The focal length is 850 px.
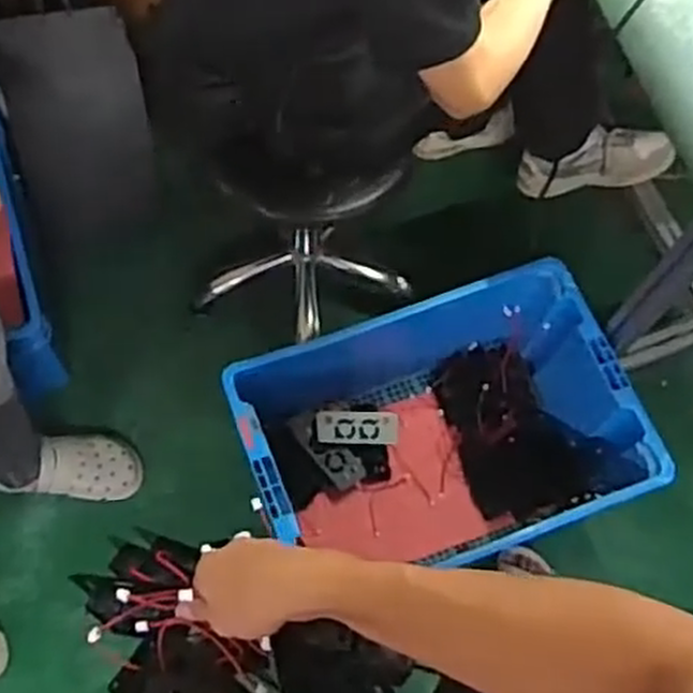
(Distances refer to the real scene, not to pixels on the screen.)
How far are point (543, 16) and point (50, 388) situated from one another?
97.9 centimetres

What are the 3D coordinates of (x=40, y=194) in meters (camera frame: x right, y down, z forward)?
(-0.593, -0.293, 1.615)

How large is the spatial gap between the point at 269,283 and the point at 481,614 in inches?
45.77

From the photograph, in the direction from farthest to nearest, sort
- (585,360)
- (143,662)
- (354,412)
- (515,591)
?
1. (354,412)
2. (585,360)
3. (143,662)
4. (515,591)

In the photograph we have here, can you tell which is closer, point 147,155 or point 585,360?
point 585,360

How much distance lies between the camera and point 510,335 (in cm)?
156.6

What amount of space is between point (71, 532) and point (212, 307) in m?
0.47

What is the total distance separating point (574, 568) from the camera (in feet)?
4.96

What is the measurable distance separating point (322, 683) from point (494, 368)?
3.395 feet

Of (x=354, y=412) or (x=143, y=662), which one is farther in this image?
(x=354, y=412)

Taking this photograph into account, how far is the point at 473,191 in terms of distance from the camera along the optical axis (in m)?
1.67

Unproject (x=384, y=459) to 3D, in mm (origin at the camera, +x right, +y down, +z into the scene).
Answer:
(68, 207, 1553)

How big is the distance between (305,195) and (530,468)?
687mm

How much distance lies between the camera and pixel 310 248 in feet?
5.24

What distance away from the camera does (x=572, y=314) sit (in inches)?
55.63

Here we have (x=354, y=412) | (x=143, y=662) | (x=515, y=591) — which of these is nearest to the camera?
(x=515, y=591)

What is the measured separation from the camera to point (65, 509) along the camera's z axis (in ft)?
4.87

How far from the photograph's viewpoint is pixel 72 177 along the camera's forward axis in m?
1.60

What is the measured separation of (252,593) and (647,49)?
0.83m

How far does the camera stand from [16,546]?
1459 millimetres

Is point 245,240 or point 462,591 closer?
point 462,591

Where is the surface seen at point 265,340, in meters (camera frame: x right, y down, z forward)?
(-0.154, -0.011, 1.586)

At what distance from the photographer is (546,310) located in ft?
4.94
